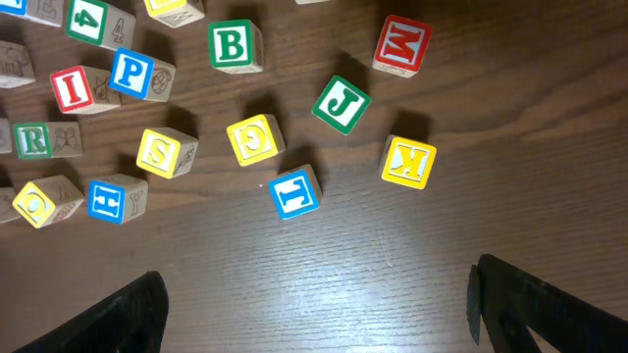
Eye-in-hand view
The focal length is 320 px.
If crop_x is updated from the wooden cube near x=49, y=200's center x to the wooden block near x=169, y=147's center x, does the crop move toward the right or left?
Right

If the photo is trimmed a little at a time from the top, which of the wooden cube near x=49, y=200 or the wooden block near x=169, y=147 gets cut off first?
The wooden block

Is the wooden block near x=169, y=147 closer to the image's left edge than to its right edge?
Yes

Cropping slivers off the image's upper edge, which object is lost sooner, the wooden block near x=169, y=147 or the wooden cube near x=49, y=200?
The wooden block

